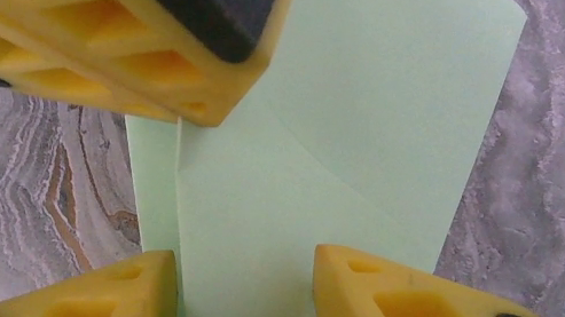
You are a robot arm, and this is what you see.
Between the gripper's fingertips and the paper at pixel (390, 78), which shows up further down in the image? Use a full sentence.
The gripper's fingertips are further down in the image.

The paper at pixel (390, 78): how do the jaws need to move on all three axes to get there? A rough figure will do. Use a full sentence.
The three-part move needed to put the fingertips on the paper is 4 centimetres to the right, 2 centimetres up and 5 centimetres forward.

